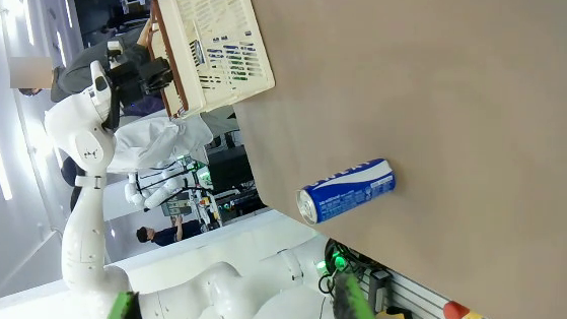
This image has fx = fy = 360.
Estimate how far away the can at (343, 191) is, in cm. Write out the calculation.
True size ≈ 14.0 cm
Endpoints: (299, 210), (392, 171)
Apparent size = √((392 - 299)² + (210 - 171)²) = 101 px
Distance from the camera = focal length · true size / apparent size = 360 · 14.0 / 101 = 49.9 cm
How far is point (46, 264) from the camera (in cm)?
329.8
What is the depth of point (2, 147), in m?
3.054
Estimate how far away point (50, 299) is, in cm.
123.5
